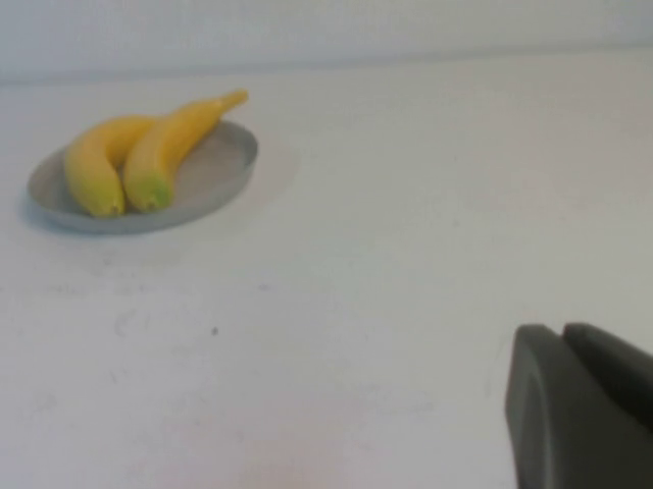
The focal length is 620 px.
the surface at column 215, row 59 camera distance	28.3 inches
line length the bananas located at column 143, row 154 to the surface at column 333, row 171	5.8 inches
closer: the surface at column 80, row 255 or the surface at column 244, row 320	The surface at column 244, row 320
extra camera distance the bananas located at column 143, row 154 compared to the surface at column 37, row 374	5.4 inches
